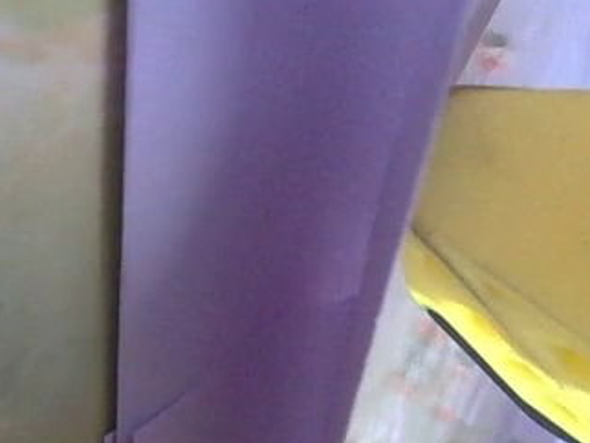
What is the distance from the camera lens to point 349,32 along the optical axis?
0.07 m

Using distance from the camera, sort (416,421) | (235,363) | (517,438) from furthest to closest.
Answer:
(517,438) → (416,421) → (235,363)

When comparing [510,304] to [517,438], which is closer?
[510,304]

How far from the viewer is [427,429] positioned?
23.5 centimetres

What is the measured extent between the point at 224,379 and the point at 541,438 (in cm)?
60.9

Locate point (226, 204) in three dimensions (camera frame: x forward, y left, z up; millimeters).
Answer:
(67, 6, 1)

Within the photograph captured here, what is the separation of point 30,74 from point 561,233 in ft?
0.17

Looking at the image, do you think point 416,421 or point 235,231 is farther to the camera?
point 416,421

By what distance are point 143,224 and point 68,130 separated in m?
0.01

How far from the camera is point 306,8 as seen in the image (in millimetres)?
65

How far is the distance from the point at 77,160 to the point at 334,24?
0.085 ft

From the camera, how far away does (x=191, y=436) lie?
2.91 inches

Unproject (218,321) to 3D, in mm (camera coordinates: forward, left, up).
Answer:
(71, 8, -10)

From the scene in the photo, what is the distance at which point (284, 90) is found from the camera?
0.07 meters

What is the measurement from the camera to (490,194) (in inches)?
2.93

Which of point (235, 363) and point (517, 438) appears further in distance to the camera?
point (517, 438)

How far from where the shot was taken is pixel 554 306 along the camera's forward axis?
0.234 feet

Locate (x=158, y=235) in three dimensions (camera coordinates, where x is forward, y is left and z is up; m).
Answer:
(0.063, 0.012, -0.001)

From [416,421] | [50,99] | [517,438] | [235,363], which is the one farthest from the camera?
[517,438]

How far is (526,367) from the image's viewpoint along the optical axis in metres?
0.09

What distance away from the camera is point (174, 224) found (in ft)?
0.21

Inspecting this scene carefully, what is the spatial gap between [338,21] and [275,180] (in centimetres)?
1.5
